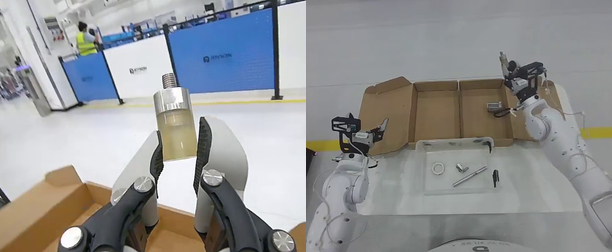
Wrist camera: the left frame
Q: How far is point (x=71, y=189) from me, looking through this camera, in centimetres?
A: 52.0 cm
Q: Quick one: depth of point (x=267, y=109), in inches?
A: 86.9 in
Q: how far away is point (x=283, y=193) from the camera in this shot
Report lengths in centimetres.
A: 115.1 cm
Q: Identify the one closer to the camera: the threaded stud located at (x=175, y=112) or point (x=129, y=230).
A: point (x=129, y=230)
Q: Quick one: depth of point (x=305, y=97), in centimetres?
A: 219.3 cm
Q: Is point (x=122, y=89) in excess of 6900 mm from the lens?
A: no
